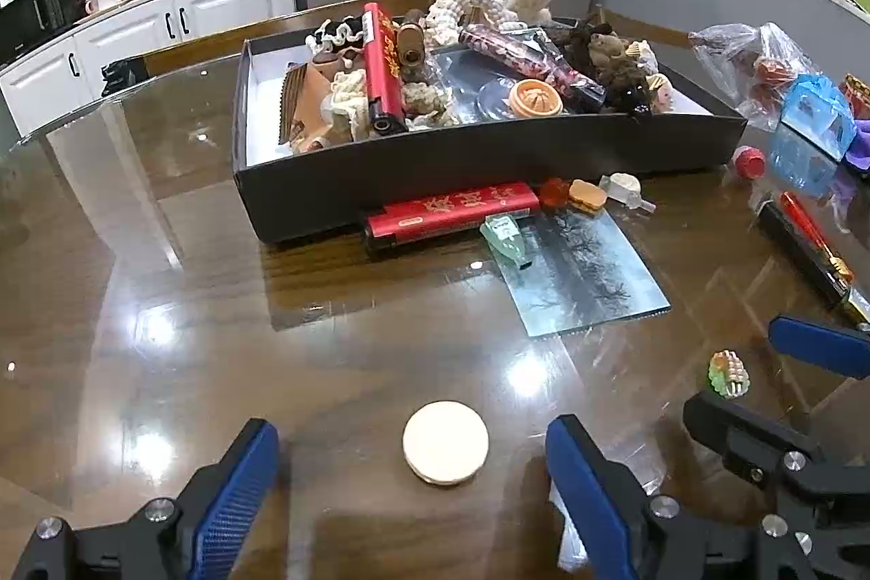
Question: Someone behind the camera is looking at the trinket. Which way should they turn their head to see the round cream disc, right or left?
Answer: left

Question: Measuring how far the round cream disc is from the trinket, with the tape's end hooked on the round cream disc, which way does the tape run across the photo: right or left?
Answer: right

